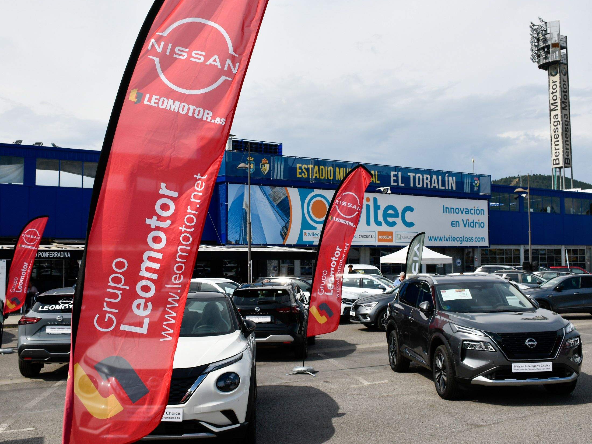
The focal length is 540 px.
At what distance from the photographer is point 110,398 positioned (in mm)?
3952

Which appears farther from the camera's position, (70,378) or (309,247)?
(309,247)

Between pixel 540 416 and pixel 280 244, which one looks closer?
pixel 540 416

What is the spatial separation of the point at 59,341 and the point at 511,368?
713 centimetres

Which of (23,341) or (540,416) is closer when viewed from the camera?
(540,416)

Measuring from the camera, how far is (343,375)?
9579 mm

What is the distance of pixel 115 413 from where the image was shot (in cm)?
397

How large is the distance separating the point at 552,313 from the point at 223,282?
13.1m

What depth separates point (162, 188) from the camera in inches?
164

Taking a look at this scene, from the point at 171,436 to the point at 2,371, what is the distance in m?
7.10

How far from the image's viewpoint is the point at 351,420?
6623mm

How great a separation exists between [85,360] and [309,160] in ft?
118

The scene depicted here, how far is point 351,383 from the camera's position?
8836 mm

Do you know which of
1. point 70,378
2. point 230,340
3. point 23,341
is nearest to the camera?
point 70,378

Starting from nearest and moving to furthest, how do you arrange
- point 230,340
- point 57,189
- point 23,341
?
point 230,340 < point 23,341 < point 57,189

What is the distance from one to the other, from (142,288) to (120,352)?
49 centimetres

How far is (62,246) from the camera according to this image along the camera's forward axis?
24729mm

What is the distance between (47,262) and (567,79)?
232 feet

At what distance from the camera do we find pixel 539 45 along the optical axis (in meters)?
75.6

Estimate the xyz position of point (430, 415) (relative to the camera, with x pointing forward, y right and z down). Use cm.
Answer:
(673, 166, 240)

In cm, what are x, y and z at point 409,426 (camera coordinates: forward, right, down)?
(628, 131, 237)

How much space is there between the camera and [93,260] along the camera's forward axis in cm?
397

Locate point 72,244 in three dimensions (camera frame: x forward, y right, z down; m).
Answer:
(31.03, -13.04, 1.29)
